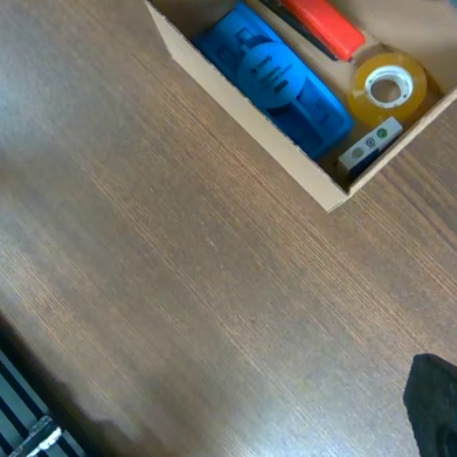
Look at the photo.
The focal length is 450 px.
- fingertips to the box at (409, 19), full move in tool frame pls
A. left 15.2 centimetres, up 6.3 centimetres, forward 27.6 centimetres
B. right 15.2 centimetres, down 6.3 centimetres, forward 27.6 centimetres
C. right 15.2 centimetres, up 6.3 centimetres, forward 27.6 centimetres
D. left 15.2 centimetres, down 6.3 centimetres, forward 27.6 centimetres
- C
